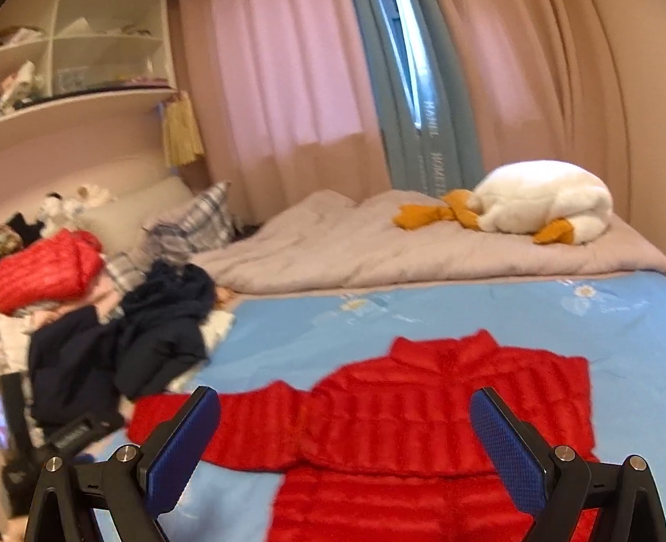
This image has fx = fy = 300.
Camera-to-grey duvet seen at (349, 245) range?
99 cm
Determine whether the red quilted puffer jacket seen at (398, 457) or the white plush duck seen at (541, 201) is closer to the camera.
the red quilted puffer jacket
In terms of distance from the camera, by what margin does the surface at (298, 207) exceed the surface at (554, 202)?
80 cm
